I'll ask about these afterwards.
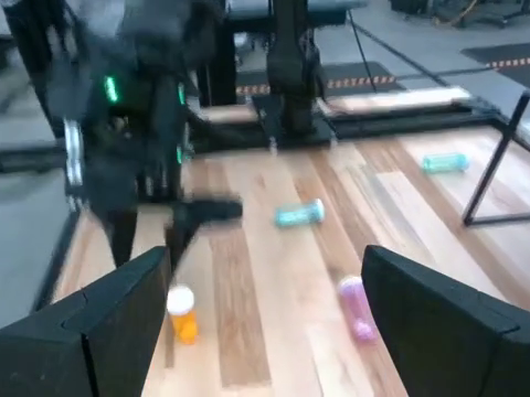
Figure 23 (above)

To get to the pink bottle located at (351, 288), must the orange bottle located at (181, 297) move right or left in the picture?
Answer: Right
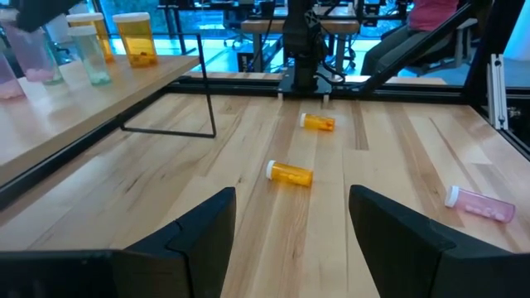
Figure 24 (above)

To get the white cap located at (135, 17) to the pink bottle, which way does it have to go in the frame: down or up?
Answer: Down
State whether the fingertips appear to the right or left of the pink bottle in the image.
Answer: Left
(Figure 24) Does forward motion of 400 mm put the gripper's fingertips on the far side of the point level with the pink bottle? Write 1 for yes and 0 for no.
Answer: 1
